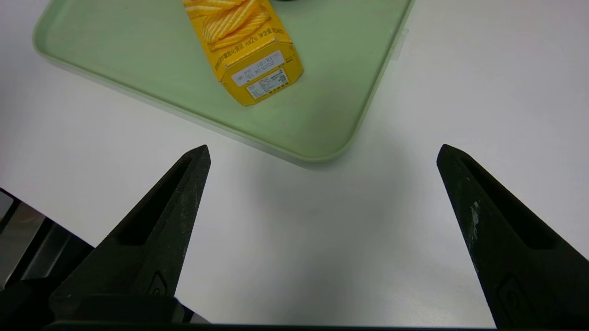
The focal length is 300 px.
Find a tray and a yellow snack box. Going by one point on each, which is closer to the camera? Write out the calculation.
Tray: pixel (125, 39), depth ≈ 31.2 cm
Yellow snack box: pixel (248, 47), depth ≈ 20.5 cm
Depths: 20.5 < 31.2
Answer: yellow snack box
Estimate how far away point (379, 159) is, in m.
0.231
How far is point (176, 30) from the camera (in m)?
0.300
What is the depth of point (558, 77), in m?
0.217
